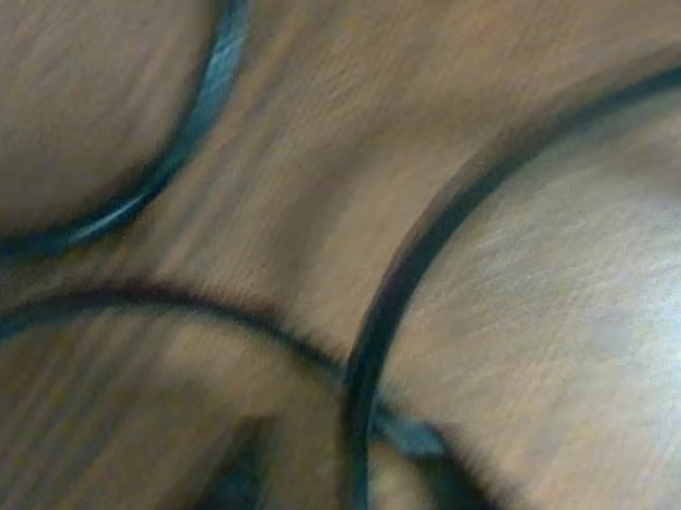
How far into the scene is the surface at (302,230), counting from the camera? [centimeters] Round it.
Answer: The camera is 13 centimeters from the surface at (302,230).
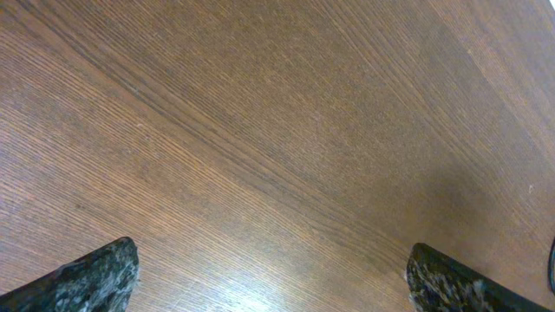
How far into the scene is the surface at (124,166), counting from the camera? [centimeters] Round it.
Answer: The camera is 23 centimeters from the surface at (124,166).
